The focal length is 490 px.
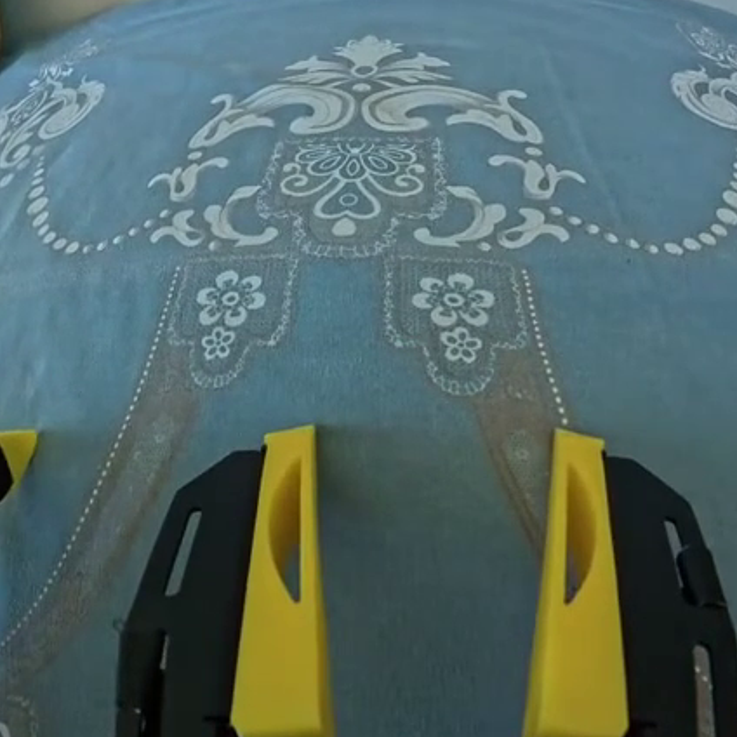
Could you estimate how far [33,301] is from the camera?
34.5cm

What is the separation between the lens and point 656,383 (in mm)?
250

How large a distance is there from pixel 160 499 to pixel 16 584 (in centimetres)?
11.0

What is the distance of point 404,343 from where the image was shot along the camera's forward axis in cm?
28.1

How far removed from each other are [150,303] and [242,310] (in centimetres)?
7.2

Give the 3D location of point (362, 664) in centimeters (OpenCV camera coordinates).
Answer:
(-0.6, 13.1, 19.2)

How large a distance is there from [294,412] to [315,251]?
0.398 feet

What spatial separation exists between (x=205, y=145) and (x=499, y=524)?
1.320ft

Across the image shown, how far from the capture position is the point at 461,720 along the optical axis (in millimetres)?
173

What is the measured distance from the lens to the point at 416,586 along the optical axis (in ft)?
0.684

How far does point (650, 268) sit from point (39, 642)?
442 mm

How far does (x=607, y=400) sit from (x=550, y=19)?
54.2 centimetres

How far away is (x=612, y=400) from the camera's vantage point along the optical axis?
0.812ft

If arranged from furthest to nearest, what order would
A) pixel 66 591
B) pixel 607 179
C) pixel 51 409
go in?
pixel 607 179
pixel 51 409
pixel 66 591

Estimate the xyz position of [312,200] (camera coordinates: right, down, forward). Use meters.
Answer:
(-0.043, -0.125, 0.358)

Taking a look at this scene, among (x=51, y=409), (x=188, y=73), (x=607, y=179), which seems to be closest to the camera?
(x=51, y=409)

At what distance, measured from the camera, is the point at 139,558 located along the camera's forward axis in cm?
23.3

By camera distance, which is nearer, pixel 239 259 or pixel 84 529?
pixel 84 529

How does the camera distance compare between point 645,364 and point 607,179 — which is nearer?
point 645,364

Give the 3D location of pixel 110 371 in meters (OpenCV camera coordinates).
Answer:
(-0.168, -0.003, 0.297)

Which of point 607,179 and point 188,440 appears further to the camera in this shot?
point 607,179

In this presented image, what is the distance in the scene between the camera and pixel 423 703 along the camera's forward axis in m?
0.179

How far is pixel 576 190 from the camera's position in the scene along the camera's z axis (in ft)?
1.120
